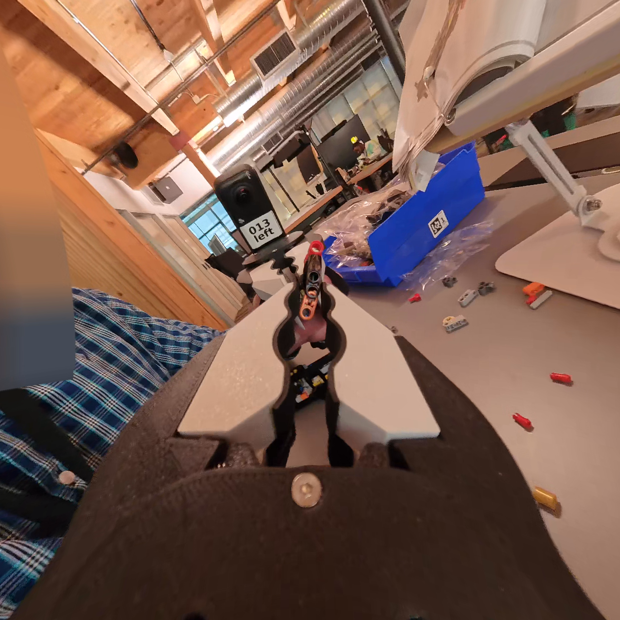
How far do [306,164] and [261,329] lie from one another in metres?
2.492

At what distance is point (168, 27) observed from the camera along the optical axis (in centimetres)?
304.2

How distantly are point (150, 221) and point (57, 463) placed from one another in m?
5.154

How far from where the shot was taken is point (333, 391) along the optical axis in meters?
0.074

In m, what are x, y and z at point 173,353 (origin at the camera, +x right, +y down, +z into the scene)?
(-0.205, 0.066, 0.390)

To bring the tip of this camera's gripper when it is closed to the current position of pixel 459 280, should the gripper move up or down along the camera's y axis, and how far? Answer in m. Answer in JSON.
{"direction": "up", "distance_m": 0.024}

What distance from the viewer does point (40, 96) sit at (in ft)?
8.787

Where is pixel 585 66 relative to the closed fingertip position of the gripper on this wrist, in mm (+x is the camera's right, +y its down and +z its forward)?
(163, -130, 2)

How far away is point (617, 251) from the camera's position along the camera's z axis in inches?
8.86

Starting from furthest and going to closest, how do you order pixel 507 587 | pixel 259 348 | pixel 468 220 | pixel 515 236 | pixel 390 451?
1. pixel 468 220
2. pixel 515 236
3. pixel 259 348
4. pixel 390 451
5. pixel 507 587

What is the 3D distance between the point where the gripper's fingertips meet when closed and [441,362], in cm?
18.2

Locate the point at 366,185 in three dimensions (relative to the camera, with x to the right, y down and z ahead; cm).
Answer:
(103.6, -227.5, 475.4)

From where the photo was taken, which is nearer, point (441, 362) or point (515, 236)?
point (441, 362)

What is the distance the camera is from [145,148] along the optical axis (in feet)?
13.972

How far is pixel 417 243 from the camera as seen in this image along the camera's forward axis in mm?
434

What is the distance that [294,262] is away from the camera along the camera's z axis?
0.668 feet

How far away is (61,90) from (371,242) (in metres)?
4.257

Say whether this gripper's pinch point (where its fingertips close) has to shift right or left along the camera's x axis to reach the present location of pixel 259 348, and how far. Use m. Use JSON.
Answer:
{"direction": "left", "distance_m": 0.018}

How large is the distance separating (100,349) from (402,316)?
1.196ft

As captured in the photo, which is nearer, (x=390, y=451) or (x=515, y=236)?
(x=390, y=451)

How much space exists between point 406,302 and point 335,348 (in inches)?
12.19

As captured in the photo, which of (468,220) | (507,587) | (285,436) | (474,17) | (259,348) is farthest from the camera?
(468,220)

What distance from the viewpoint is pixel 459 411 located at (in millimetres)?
68

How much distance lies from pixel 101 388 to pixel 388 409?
0.274m

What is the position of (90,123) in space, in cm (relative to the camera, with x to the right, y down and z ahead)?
(-281.4, -239.5, 334.1)

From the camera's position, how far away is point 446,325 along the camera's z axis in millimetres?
288

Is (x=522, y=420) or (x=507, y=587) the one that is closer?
(x=507, y=587)
